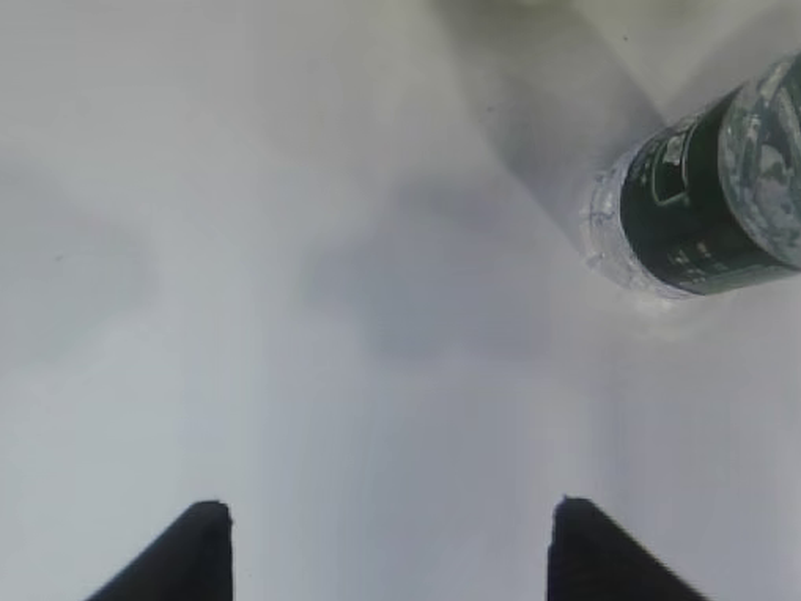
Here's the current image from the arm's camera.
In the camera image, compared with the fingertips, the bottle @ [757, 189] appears higher.
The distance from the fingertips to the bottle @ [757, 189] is 13.5 centimetres.
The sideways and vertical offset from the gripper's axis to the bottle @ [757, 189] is 9.0 centimetres right and 4.1 centimetres up.
